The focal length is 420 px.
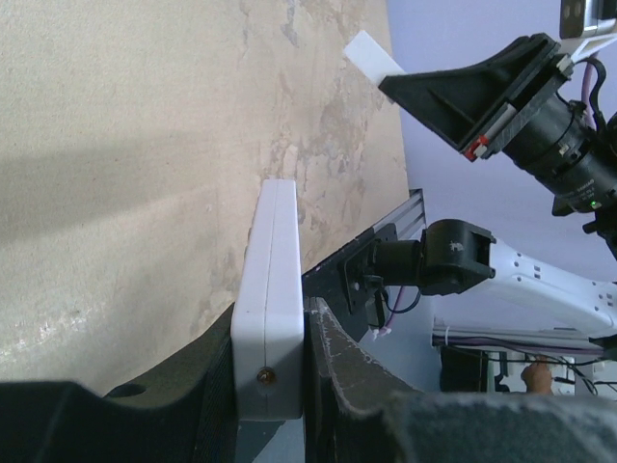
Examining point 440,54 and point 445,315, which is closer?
point 440,54

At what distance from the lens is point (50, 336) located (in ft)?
0.699

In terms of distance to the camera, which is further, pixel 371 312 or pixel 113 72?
pixel 371 312

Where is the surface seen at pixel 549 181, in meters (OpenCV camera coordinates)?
(0.202, -0.042, 0.349)

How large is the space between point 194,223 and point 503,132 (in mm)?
245

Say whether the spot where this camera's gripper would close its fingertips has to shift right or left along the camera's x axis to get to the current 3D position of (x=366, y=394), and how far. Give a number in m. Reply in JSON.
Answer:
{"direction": "right", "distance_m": 0.020}

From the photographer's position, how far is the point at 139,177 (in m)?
0.265

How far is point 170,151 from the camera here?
288 millimetres

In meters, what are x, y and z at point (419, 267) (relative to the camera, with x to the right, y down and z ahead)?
(0.137, 0.045, 0.512)

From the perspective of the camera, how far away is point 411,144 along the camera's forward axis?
2.630ft

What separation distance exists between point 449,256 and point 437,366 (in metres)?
0.482

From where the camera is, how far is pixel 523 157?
0.342m

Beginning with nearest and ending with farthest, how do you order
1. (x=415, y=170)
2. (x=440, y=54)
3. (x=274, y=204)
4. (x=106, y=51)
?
(x=274, y=204), (x=106, y=51), (x=440, y=54), (x=415, y=170)

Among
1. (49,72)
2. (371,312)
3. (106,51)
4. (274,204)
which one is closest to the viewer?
(274,204)

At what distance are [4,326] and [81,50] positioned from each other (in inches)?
6.10

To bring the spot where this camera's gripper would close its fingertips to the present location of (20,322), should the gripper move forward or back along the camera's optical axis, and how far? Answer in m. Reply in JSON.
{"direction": "forward", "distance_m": 0.053}

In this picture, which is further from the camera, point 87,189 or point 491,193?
point 491,193

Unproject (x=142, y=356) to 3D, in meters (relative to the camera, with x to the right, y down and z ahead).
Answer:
(-0.106, 0.080, 0.261)

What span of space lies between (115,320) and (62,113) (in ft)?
0.400

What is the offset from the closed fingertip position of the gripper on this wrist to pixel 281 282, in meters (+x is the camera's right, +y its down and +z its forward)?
(0.002, -0.010, -0.019)

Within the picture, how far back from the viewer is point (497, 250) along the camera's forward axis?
0.504 meters

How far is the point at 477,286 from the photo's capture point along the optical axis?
0.500 m

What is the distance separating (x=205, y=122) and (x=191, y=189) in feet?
0.186

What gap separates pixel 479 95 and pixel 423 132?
0.470 m

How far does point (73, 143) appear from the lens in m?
0.228

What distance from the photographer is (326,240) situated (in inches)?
19.09

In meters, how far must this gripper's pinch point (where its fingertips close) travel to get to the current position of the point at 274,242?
0.023
